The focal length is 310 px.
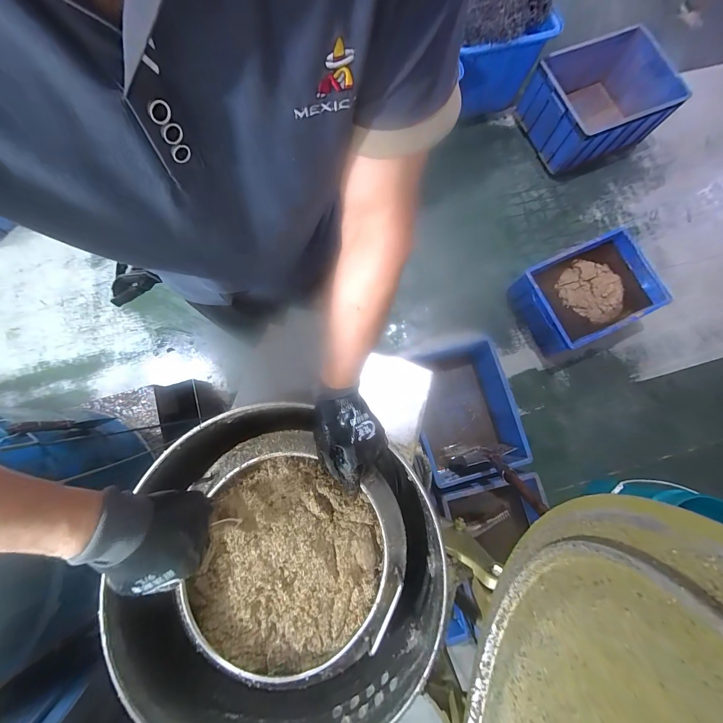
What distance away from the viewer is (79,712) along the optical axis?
627 mm

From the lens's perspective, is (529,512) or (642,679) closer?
(642,679)

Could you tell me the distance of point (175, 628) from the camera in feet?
1.647

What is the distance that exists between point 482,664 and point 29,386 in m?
1.739

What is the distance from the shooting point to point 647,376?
4.632 ft

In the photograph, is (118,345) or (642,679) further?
(118,345)

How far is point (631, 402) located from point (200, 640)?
1.524 meters

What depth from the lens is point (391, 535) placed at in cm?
49.9

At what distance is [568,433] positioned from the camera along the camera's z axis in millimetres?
1263

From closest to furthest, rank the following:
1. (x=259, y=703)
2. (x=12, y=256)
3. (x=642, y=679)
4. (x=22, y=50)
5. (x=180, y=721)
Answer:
(x=22, y=50)
(x=642, y=679)
(x=180, y=721)
(x=259, y=703)
(x=12, y=256)

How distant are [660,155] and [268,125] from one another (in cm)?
208.5

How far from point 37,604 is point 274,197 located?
788 mm

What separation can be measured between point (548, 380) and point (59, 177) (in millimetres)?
1514

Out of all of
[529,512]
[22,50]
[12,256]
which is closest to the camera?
[22,50]

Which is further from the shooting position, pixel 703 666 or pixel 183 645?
pixel 183 645

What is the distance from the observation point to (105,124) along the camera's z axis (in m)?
0.167

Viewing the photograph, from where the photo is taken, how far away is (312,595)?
0.503 metres

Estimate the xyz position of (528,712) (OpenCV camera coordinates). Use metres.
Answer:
(0.150, 0.314, 0.280)

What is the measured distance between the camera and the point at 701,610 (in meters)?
0.134

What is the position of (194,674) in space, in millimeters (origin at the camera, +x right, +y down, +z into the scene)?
(-260, 487, 489)

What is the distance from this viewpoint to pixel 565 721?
250mm

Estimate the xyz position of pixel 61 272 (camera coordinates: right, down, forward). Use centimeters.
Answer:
(-127.8, -37.8, 133.6)

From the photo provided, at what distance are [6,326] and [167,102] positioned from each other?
177.5cm
